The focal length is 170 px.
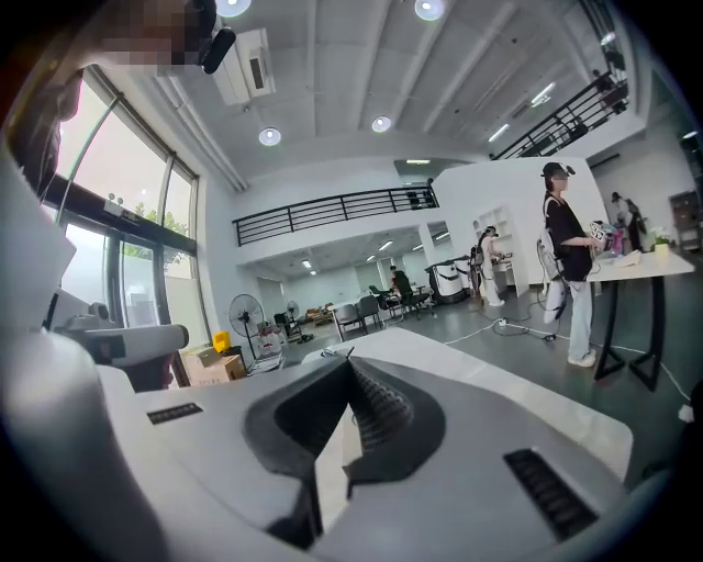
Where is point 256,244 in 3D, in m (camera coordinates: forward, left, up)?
(3.724, 2.383, 0.819)

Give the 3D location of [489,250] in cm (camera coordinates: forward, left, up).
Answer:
(246.4, -248.2, 47.7)

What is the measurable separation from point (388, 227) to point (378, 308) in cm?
224.2

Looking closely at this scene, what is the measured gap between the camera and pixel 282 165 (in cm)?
410.5

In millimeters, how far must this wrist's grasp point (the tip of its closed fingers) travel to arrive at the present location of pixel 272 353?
4220

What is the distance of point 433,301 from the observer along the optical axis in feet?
13.099

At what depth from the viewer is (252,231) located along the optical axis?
3.904 m

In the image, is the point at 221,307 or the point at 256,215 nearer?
the point at 221,307

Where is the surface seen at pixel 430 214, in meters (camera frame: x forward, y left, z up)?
(4.438, -2.296, 1.851)

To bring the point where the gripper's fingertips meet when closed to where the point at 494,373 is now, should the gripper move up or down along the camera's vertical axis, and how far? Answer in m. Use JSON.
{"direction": "down", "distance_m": 0.213}

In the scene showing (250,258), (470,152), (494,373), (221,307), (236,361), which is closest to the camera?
(494,373)

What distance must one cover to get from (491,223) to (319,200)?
4.290 metres

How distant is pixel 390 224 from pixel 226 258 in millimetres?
4183

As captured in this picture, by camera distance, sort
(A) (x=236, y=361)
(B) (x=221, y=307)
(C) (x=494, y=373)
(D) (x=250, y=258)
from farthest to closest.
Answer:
(D) (x=250, y=258), (B) (x=221, y=307), (A) (x=236, y=361), (C) (x=494, y=373)

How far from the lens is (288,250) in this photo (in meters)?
3.842

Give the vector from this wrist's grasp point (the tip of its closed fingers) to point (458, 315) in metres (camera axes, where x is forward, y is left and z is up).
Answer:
(2.661, -2.020, -0.678)

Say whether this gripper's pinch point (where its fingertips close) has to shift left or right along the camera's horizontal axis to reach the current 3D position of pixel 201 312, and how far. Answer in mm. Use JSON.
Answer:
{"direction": "left", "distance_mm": 2800}

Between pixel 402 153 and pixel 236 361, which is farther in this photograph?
pixel 402 153

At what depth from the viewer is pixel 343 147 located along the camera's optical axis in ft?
14.407

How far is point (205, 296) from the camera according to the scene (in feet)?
8.119

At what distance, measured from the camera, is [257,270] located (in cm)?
493.7

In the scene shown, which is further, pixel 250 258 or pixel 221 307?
pixel 250 258

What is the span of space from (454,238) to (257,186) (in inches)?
230.17

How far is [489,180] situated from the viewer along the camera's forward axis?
8.703ft

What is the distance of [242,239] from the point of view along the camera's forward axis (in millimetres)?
3853

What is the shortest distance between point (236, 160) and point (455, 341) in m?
6.927

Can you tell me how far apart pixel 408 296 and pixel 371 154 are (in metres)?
4.527
